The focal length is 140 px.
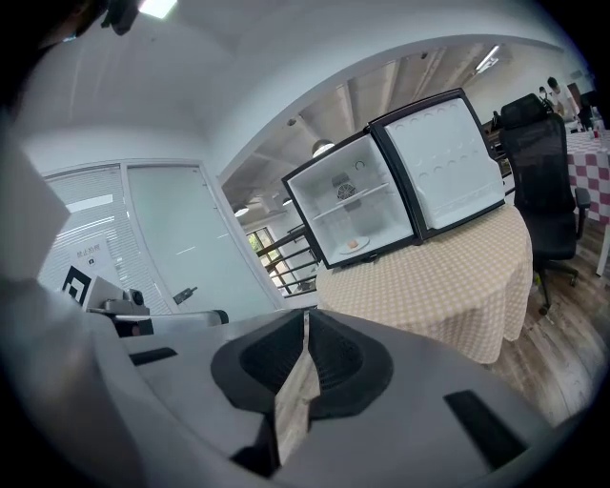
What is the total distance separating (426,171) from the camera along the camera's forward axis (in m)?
0.375

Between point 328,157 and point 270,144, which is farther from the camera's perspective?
point 270,144

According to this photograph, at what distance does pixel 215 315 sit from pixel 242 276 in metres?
1.634

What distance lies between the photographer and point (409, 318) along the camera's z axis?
0.860ft

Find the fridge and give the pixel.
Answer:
(358,214)

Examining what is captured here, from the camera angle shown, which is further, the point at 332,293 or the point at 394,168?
the point at 332,293

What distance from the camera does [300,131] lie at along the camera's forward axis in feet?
10.774

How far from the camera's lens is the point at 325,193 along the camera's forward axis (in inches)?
30.24

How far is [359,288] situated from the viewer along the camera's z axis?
47.4 centimetres

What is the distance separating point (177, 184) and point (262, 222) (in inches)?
129.68

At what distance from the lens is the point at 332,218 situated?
800 millimetres

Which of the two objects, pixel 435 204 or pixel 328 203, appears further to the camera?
pixel 328 203

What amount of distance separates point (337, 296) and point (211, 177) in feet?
6.846

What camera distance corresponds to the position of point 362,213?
0.736 metres

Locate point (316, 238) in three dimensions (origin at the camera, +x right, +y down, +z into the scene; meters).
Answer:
(0.048, -0.004, 0.630)

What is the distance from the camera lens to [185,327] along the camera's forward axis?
9.2 centimetres

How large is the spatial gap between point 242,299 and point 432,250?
5.418 feet

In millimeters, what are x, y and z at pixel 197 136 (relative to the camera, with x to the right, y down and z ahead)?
(-1645, -1565, 1603)
